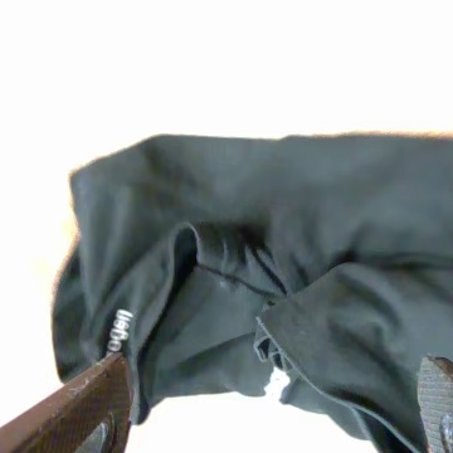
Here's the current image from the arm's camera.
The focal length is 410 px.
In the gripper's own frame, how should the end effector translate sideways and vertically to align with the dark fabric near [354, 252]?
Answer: right 1.7 in, down 1.9 in
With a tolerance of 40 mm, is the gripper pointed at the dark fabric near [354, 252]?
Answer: no
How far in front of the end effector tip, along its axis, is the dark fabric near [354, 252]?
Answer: around 5.9 in
